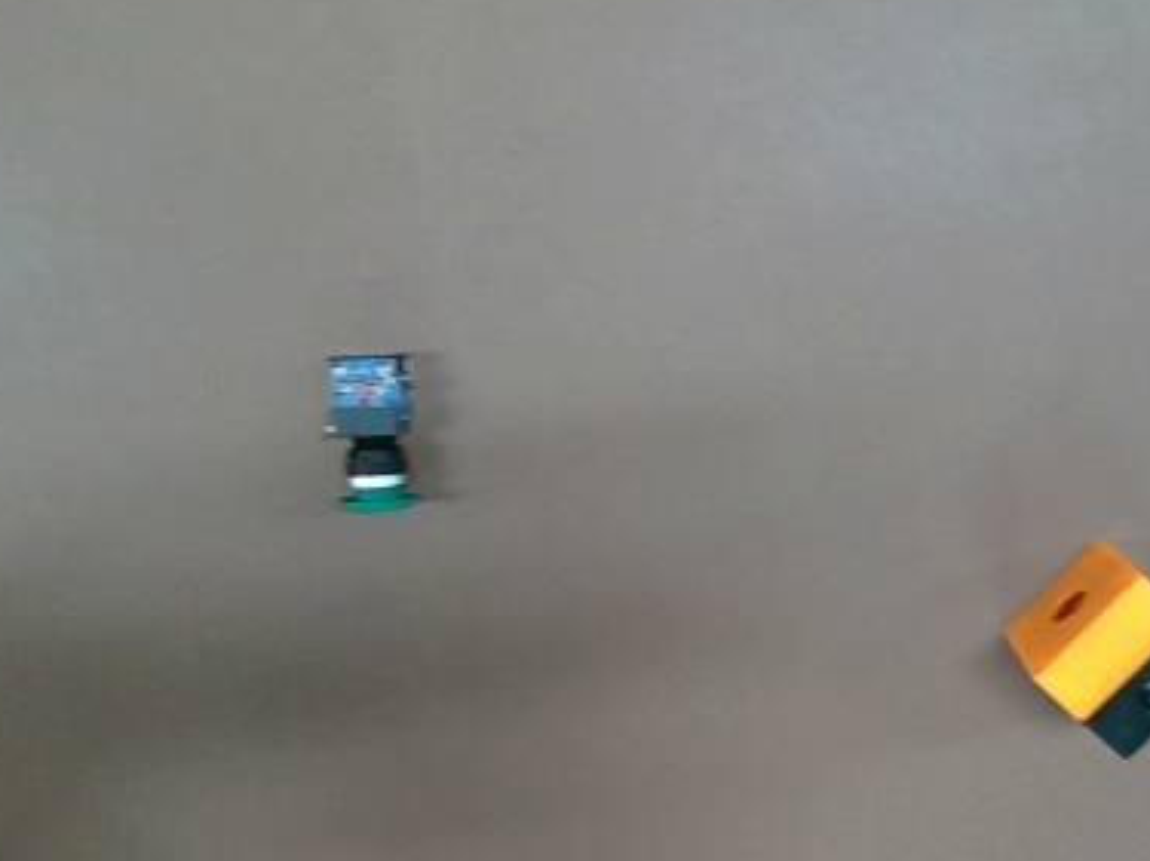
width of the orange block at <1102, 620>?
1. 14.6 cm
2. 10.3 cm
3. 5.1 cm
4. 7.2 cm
4.
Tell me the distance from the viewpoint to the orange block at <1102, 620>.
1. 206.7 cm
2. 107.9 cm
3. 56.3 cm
3.
